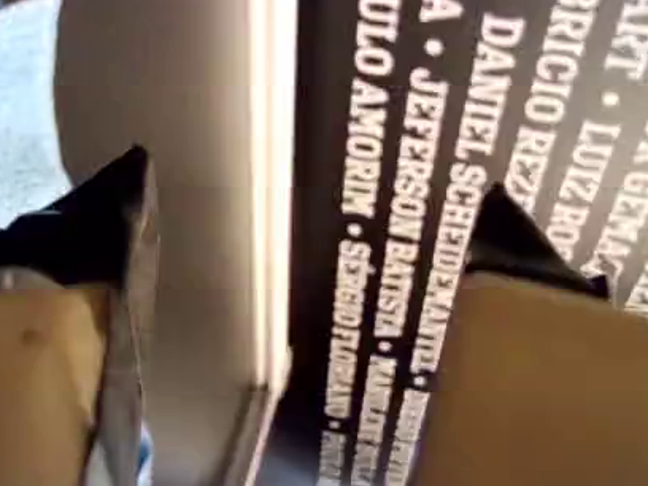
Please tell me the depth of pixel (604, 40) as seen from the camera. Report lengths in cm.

58.3 cm

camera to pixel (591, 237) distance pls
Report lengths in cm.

71.9 cm

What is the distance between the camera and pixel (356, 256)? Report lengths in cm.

79.7 cm

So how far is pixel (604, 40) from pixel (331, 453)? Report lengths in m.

0.681 m

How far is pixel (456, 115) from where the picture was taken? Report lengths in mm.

652 mm

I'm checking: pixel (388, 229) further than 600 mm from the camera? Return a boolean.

true

